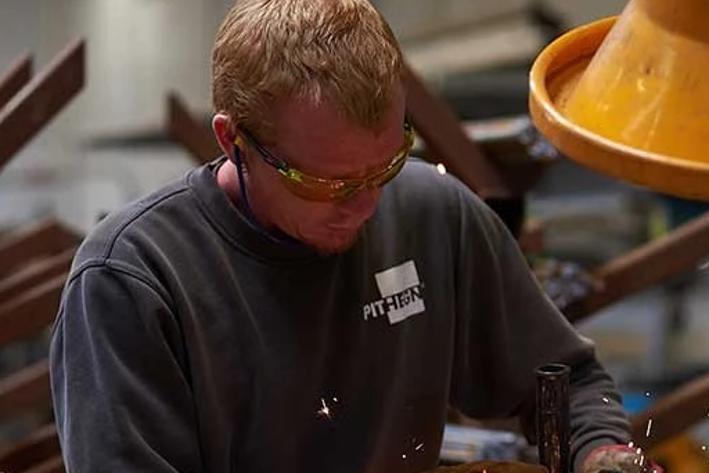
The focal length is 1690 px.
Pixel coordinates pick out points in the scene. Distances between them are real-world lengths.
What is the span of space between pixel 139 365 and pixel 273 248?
30 centimetres

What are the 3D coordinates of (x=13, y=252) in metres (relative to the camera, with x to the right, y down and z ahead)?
(-1.10, 0.05, 5.61)

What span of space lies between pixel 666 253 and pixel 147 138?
23.1 feet

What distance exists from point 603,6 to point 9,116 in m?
4.52

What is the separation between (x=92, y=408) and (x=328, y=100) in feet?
1.90

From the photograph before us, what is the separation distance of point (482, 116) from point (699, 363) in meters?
1.60

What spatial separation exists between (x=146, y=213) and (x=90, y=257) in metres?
0.13

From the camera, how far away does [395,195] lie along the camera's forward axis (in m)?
2.95

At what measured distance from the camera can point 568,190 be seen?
7.95 meters

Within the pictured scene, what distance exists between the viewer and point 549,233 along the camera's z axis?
815cm

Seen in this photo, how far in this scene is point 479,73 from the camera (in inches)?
293

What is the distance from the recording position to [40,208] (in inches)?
566

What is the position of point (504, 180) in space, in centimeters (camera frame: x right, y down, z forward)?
(37, -14, 415)

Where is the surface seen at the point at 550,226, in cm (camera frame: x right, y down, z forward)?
(95, -5, 818)

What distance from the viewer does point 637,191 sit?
737 centimetres

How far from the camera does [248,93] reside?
259cm

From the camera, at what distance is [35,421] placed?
30.2 ft

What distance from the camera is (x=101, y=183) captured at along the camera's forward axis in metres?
13.5
